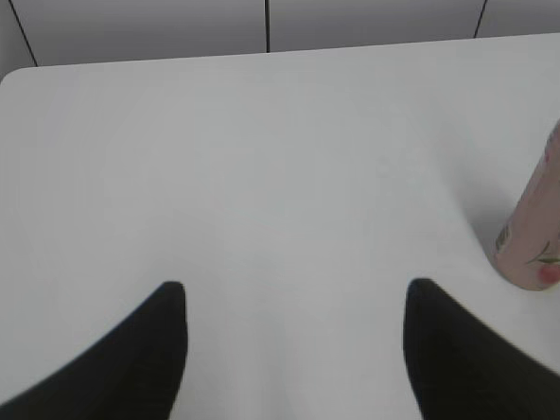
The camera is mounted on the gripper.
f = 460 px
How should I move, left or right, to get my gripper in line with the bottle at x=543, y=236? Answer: Right.
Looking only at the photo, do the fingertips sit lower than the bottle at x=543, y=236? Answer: Yes.
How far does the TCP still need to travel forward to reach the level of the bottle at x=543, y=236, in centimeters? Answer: Roughly 24.0 cm.
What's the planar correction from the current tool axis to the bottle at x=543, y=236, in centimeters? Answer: Right 20.4 cm; down 10.5 cm.
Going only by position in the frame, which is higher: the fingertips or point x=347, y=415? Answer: The fingertips.
